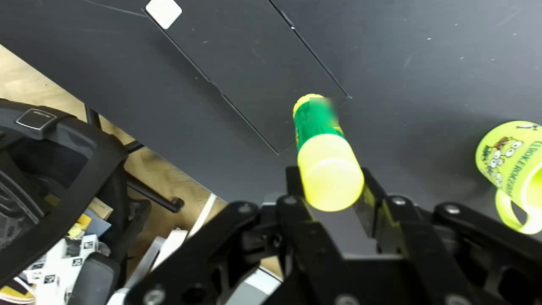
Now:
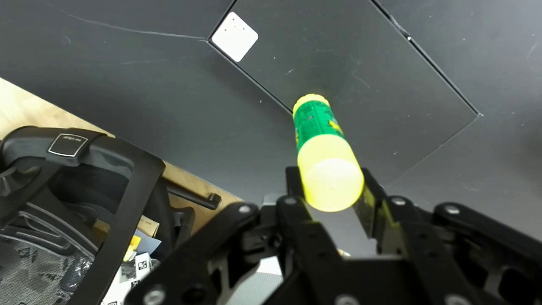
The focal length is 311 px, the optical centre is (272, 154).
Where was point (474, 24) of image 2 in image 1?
[363, 36]
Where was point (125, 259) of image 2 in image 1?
[71, 236]
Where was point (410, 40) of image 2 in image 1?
[293, 29]
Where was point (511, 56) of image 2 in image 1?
[392, 66]
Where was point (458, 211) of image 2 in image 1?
on the gripper
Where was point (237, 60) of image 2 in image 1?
[165, 28]
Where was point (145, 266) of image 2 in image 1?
[91, 246]
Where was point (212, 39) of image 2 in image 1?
[146, 8]
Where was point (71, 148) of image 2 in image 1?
[39, 122]
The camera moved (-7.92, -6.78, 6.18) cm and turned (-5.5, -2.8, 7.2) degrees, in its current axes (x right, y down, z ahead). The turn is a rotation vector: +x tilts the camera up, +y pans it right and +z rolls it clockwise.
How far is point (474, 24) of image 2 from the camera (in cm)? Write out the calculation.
Match in image 1: (363, 36)
Lens distortion: small
Corrected for the turn = (363, 36) rotated by (5.5, 2.8, -7.2) degrees = (366, -14)
Parallax in x = 366 - 474 = -108 px
Pixels from centre = 366 - 272 = 94 px
Depth = (focal length * move right - pixels from centre * move ahead) / parallax = (311 * (-7.92) - 94 * 6.18) / (-108) = (-2463.12 - 580.92) / (-108) = -3044.04 / (-108) = 28.2 cm
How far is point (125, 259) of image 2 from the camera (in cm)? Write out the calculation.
Match in image 1: (71, 236)
Lens distortion: small
Corrected for the turn = (71, 236) rotated by (5.5, 2.8, -7.2) degrees = (106, 225)
Parallax in y = 225 - 259 = -34 px
Pixels from centre = 225 - 154 = 71 px
Depth = (focal length * move down - pixels from centre * move ahead) / parallax = (311 * (-6.78) - 71 * 6.18) / (-34) = (-2108.58 - 438.78) / (-34) = -2547.36 / (-34) = 74.9 cm
